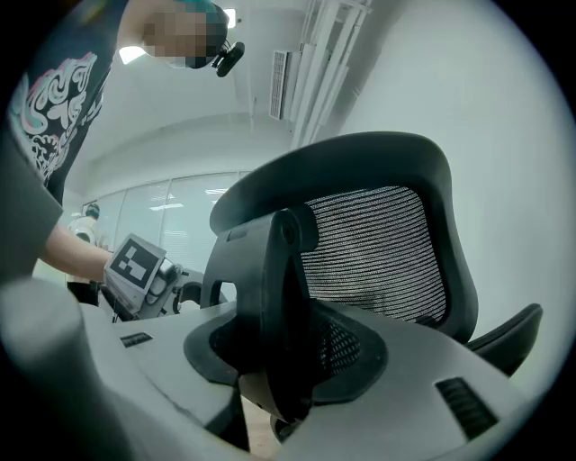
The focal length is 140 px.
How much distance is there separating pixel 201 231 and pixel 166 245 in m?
0.51

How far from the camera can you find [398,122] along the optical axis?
2.265 ft

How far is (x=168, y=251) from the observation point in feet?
4.40

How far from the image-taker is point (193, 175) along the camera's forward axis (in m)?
1.61

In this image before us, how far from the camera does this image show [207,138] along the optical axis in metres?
1.77

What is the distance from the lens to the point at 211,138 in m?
1.78

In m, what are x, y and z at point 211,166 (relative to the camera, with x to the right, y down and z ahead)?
(-1.102, -0.888, 1.682)

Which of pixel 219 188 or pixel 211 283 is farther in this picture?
pixel 219 188

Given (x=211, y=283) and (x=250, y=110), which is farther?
(x=250, y=110)

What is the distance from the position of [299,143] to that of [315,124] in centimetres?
38.4

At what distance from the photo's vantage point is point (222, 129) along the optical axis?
184.0 cm

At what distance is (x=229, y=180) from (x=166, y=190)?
96.8 centimetres

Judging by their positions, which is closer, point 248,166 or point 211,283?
point 211,283

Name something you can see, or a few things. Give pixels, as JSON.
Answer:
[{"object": "office chair", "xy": [378, 244]}]

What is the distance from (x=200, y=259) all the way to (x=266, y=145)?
1855 millimetres

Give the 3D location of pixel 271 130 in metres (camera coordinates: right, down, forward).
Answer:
(-0.289, -1.648, 1.977)

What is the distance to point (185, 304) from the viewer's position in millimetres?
1228

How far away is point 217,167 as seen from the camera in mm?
1692
